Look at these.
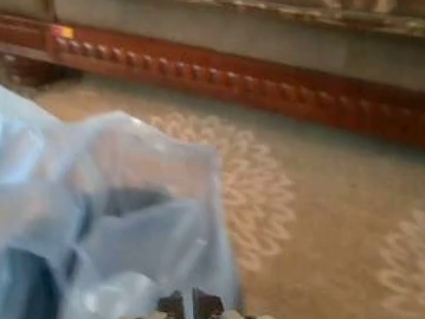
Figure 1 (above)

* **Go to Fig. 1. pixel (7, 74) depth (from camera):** 106 cm
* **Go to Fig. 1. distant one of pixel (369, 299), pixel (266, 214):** pixel (266, 214)
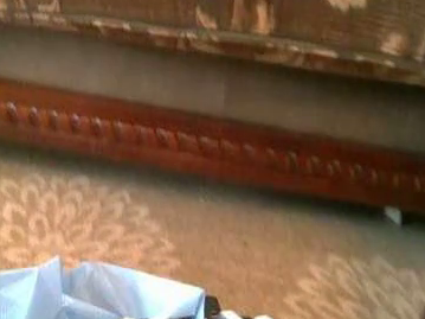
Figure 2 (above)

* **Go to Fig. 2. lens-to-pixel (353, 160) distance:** 73 cm
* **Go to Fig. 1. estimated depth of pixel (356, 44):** 80 cm
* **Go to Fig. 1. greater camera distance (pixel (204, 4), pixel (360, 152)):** pixel (360, 152)
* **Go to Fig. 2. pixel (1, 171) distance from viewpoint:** 74 cm
